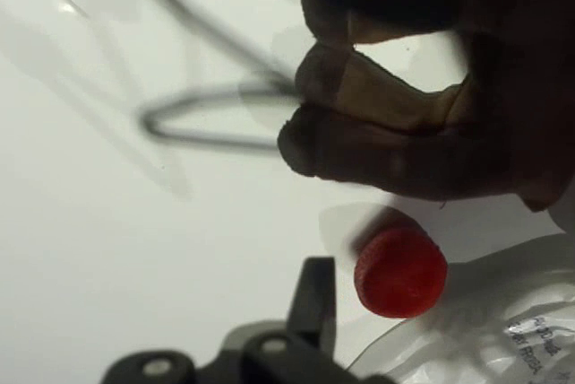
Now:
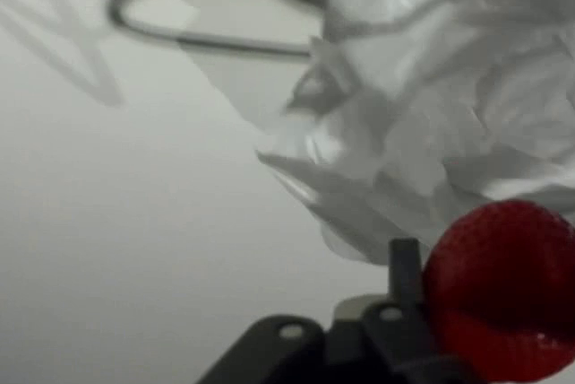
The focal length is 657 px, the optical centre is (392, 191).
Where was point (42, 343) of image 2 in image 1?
out of view
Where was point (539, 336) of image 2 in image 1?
moved
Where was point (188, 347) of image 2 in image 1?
out of view
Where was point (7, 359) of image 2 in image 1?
out of view
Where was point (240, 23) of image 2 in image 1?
out of view
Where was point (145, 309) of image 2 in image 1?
out of view
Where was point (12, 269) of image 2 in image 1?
out of view
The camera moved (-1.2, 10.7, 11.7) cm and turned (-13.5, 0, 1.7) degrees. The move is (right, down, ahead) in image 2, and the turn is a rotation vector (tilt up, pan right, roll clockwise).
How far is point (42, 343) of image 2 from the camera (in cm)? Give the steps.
In image 1: out of view, so can't triangulate
Depth by eye ~ 47.8 cm
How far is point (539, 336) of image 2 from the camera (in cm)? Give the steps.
In image 1: it moved, so can't triangulate
Depth by eye ~ 14.9 cm
